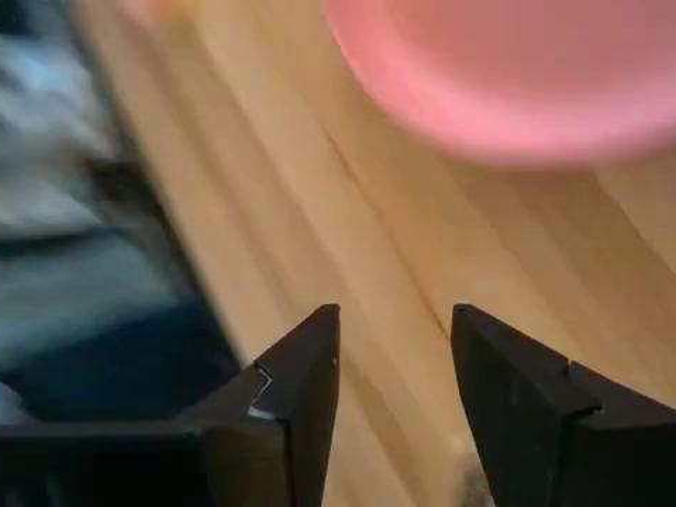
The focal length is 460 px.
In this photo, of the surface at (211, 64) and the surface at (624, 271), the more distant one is the surface at (211, 64).
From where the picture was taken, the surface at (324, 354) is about 0.080 m away.
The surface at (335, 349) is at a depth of 0.091 m.
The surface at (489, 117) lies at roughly 0.161 m from the camera.
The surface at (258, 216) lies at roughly 0.294 m from the camera.
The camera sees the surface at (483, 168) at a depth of 0.178 m.
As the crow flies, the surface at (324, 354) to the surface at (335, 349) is 0.011 m.
